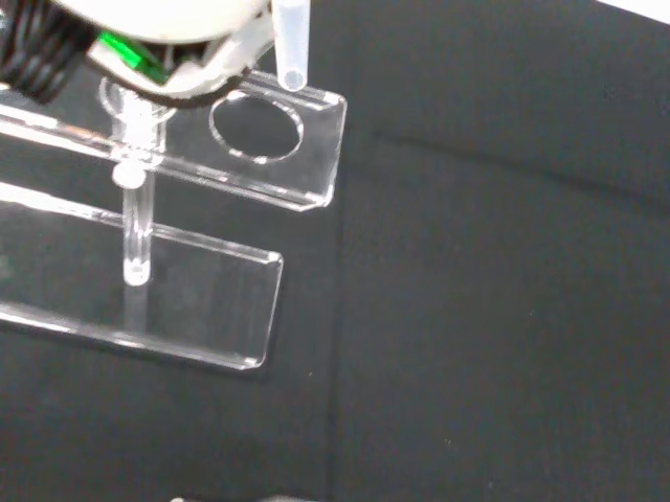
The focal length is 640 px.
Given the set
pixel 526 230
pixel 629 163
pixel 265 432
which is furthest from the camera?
pixel 629 163

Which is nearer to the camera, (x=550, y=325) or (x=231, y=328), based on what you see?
(x=231, y=328)

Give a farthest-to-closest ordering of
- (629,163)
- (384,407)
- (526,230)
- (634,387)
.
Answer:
1. (629,163)
2. (526,230)
3. (634,387)
4. (384,407)

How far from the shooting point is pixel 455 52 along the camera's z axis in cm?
72.0

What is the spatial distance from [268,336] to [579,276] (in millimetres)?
300

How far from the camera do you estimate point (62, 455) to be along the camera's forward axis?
0.39 meters

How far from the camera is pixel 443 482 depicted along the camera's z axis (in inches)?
17.61

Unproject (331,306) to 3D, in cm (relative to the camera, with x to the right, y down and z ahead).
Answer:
(-0.5, 4.3, 49.6)

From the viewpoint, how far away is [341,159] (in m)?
0.58

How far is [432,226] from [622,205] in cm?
22.6

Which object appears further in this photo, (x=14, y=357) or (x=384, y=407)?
(x=384, y=407)

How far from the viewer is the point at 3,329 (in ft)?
1.37

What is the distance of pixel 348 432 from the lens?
44.6cm

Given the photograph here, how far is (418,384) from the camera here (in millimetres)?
482

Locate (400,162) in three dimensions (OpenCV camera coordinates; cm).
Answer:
(5.9, -8.5, 60.4)

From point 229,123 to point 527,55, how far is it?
1.269ft

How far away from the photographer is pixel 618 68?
795 millimetres

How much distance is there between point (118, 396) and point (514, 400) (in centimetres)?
29.1

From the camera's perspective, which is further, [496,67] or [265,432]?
[496,67]

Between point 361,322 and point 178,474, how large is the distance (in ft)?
0.57

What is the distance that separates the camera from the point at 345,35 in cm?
68.1

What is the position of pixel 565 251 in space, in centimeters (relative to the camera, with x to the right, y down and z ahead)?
(21.3, 0.0, 60.1)
